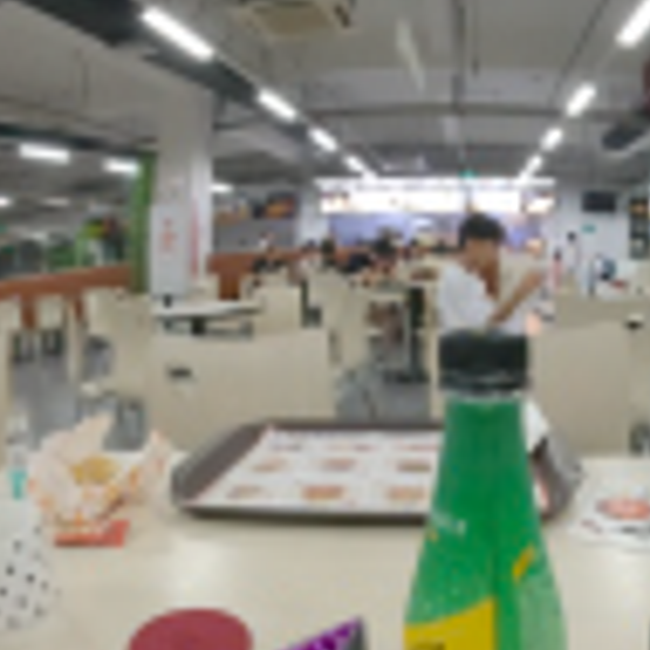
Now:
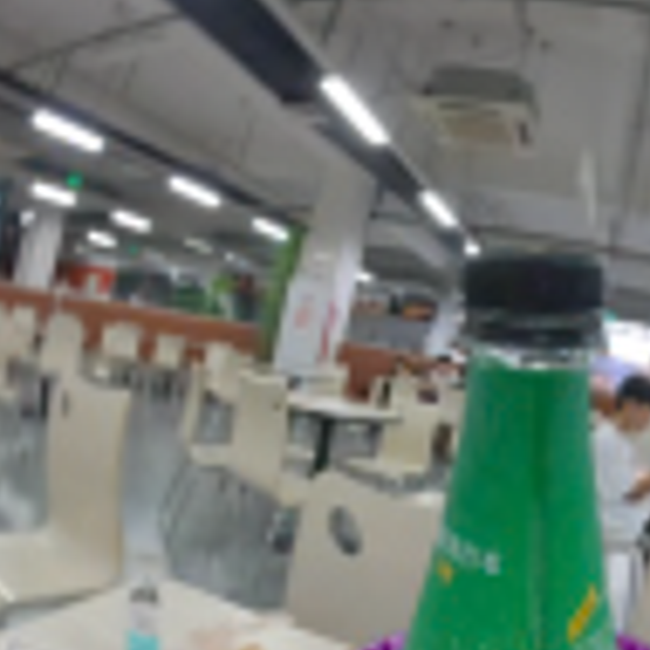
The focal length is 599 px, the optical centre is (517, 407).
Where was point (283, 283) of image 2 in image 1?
[143, 214]
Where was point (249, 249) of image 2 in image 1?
[106, 193]
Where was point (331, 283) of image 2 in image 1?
[189, 202]
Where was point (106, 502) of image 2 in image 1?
[4, 440]
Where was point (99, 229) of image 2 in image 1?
out of view
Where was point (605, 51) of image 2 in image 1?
out of view
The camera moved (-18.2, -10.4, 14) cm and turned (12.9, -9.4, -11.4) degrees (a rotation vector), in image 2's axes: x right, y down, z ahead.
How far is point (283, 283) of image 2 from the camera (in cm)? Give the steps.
In image 1: (143, 214)
Lens distortion: too large to triangulate
Estimated depth ≈ 607.1 cm
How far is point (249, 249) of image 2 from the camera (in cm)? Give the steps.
In image 1: (106, 193)
Lens distortion: too large to triangulate
Estimated depth ≈ 684.6 cm
